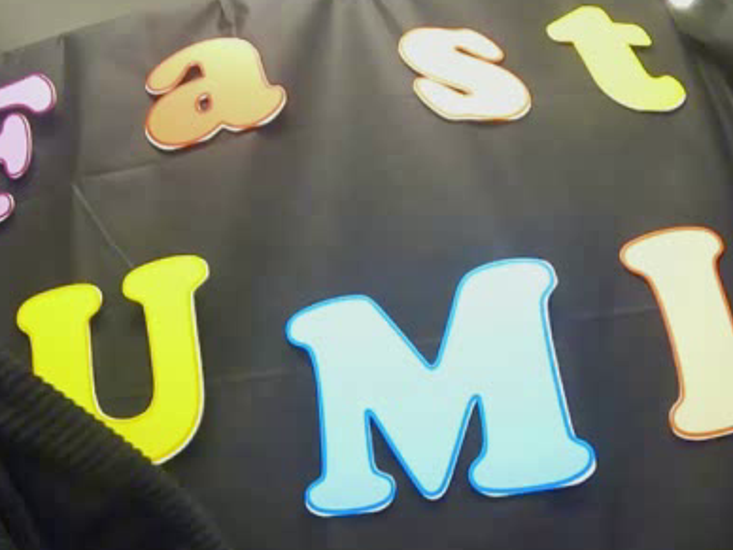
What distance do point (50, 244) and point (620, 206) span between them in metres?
0.85

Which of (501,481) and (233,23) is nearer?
(501,481)

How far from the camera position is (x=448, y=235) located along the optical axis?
800 millimetres

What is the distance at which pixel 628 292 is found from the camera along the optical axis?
75.8 centimetres

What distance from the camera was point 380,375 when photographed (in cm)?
74.3

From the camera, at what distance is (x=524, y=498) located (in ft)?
2.23

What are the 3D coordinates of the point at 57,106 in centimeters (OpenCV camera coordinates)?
(-50.7, -36.3, 94.5)

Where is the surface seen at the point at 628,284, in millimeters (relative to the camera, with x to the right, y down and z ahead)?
(354, -5, 763)

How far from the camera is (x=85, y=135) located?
36.08 inches

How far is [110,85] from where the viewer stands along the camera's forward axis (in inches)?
37.17

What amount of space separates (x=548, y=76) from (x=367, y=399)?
24.22 inches

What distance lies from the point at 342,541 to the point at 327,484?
8.2 cm

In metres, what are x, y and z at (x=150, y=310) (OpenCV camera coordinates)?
(-0.300, 0.054, 0.807)

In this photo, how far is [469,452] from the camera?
70.3 cm

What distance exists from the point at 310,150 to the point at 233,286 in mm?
251

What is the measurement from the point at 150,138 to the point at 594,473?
2.705 feet

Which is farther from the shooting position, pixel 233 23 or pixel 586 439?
pixel 233 23

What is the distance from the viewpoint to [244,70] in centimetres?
92.0

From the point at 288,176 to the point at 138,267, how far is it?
262 mm

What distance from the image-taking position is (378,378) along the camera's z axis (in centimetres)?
74.2
